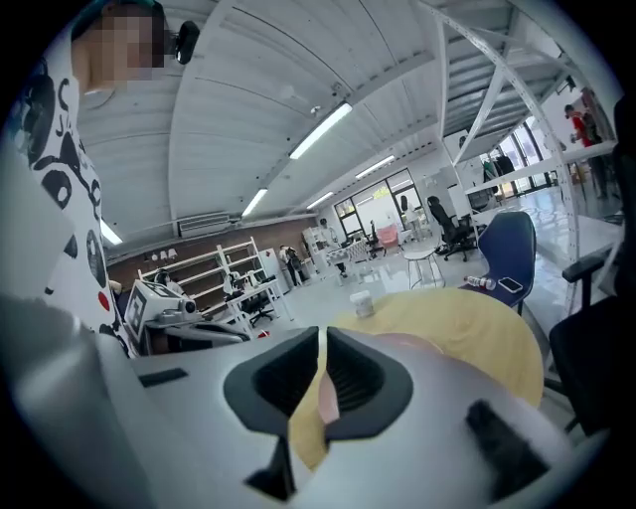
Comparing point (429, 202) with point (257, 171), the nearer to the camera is point (429, 202).
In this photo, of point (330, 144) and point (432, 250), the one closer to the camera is point (432, 250).
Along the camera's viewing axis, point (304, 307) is 2.9 m out.
